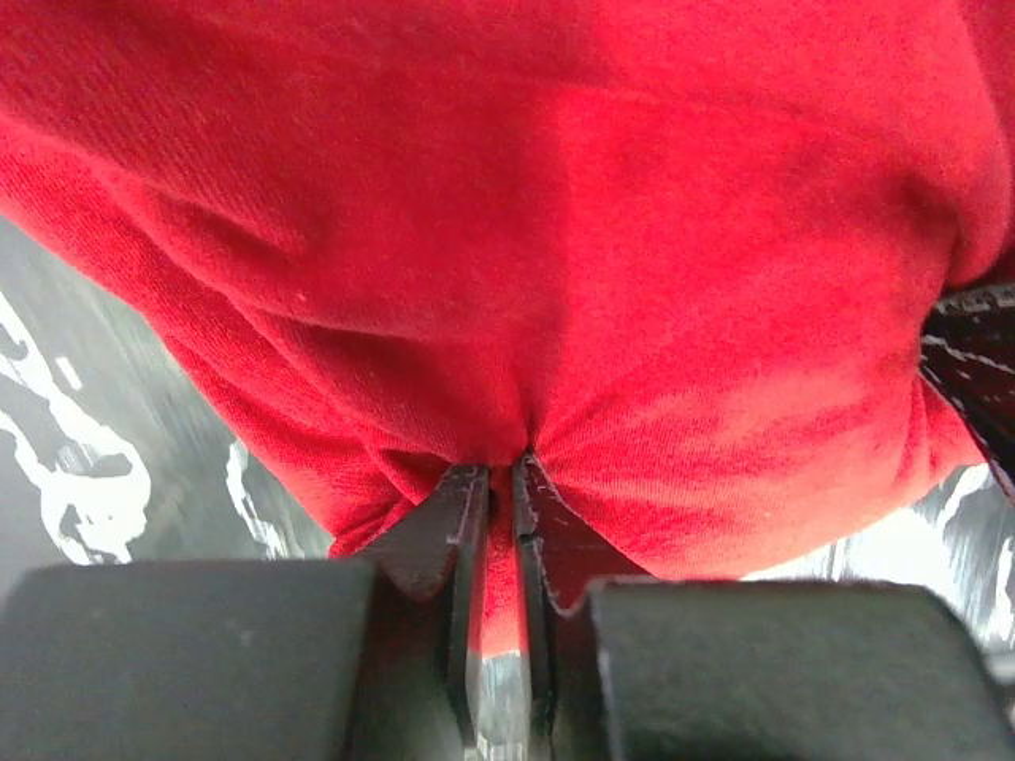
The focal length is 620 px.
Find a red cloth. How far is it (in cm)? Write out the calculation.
Pixel: (643, 241)
Edges: (110, 289), (946, 289)
Apparent size = 946 - 110 = 836 px
Physical size ≈ 17.7 cm
Depth = focal length * physical size / apparent size = 620 * 17.7 / 836 = 13.1 cm
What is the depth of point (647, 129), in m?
0.119
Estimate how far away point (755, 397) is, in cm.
13.8
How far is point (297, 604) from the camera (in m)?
0.033
